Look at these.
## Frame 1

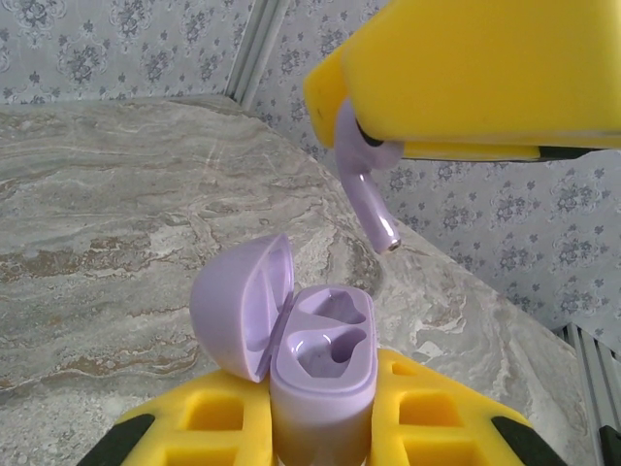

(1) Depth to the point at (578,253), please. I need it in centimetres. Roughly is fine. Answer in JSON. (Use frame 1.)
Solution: {"value_cm": 59}
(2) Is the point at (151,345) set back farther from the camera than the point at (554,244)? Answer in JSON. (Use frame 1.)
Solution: {"value": false}
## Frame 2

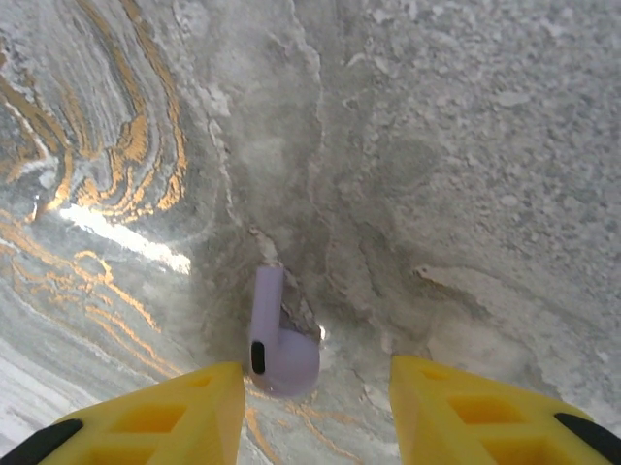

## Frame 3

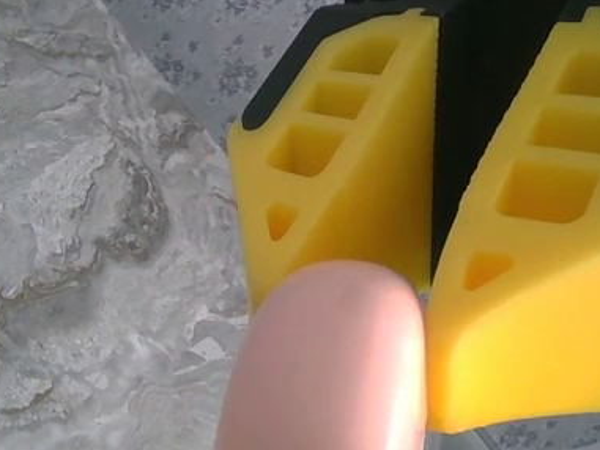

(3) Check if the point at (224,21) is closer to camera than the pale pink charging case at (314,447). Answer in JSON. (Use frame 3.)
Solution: {"value": false}
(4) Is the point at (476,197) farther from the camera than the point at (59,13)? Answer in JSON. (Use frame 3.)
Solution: {"value": false}
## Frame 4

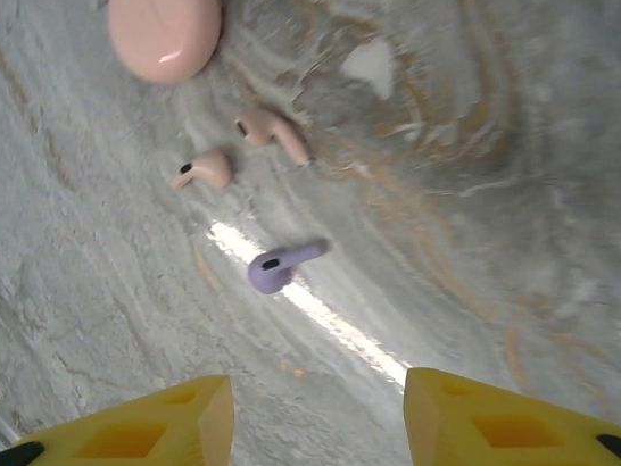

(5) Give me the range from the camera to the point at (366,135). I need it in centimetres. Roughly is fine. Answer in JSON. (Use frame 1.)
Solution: {"value_cm": 7}
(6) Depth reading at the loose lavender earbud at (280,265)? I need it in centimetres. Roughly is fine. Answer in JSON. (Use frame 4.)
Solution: {"value_cm": 17}
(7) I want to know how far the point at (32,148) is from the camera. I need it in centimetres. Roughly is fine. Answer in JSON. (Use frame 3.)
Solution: {"value_cm": 45}
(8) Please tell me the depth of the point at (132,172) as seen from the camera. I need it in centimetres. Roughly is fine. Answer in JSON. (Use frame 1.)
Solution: {"value_cm": 41}
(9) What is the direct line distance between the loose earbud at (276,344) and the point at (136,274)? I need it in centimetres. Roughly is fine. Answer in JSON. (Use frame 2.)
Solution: {"value_cm": 4}
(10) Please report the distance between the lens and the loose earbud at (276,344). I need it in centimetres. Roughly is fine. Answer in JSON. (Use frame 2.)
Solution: {"value_cm": 9}
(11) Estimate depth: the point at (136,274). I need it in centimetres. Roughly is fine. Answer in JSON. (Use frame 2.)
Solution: {"value_cm": 9}
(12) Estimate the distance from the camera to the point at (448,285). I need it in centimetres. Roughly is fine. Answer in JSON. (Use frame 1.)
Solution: {"value_cm": 53}
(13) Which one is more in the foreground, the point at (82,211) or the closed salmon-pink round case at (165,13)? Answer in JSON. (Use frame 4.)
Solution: {"value": "closed salmon-pink round case at (165,13)"}
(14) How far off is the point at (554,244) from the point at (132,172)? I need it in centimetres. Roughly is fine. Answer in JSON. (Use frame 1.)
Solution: {"value_cm": 61}
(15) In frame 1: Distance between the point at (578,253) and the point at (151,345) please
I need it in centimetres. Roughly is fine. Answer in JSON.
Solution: {"value_cm": 62}
